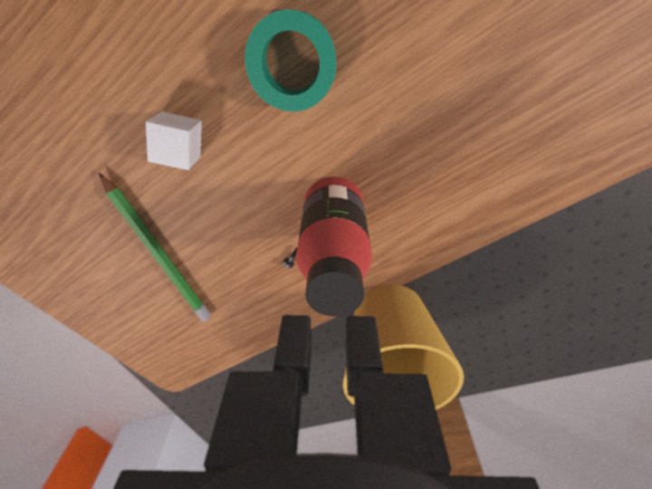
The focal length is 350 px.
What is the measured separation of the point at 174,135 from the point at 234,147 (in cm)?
4.0

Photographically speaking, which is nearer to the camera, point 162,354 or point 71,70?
point 71,70

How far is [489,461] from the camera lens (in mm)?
1945

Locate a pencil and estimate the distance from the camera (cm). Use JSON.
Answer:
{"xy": [154, 246], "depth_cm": 27.6}

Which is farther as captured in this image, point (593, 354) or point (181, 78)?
point (593, 354)

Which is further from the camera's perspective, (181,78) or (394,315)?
(394,315)

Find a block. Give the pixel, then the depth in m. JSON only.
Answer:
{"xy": [173, 139], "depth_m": 0.212}

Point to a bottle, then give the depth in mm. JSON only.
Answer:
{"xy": [334, 246], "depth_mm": 186}

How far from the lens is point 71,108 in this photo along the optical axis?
0.226m

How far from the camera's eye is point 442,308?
0.320 metres

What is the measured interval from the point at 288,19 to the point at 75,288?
0.285 metres

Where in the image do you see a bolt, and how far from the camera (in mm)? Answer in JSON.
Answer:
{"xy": [290, 260], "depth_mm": 283}

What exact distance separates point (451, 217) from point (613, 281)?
16.1 cm

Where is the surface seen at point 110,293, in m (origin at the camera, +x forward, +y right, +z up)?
(0.314, -0.192, -0.044)

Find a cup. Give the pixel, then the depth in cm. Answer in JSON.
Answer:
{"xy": [411, 330], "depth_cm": 24.8}

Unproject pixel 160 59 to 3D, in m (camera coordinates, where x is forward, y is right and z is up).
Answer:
(0.210, -0.098, 0.110)

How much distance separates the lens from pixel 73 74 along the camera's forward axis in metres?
0.215

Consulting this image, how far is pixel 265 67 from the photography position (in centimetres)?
20.5

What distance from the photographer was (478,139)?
0.235m

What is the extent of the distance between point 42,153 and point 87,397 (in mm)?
1851

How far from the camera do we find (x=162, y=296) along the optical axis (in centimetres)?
31.6

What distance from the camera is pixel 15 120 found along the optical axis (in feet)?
0.758
